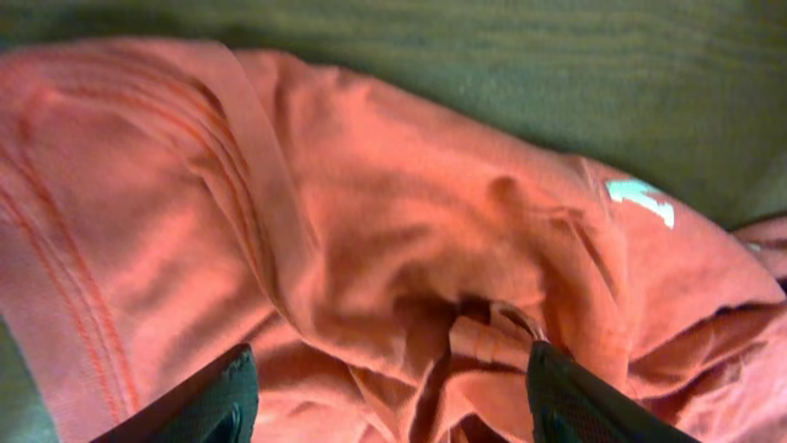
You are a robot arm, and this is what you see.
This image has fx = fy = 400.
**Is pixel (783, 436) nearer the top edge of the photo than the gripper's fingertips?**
No.

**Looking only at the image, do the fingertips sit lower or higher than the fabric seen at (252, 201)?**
The fingertips are lower in the image.

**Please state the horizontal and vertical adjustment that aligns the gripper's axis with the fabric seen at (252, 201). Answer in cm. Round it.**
Move the gripper 4 cm left and 3 cm up.

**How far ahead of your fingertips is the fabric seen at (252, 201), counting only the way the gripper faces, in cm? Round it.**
3 cm from the fingertips.

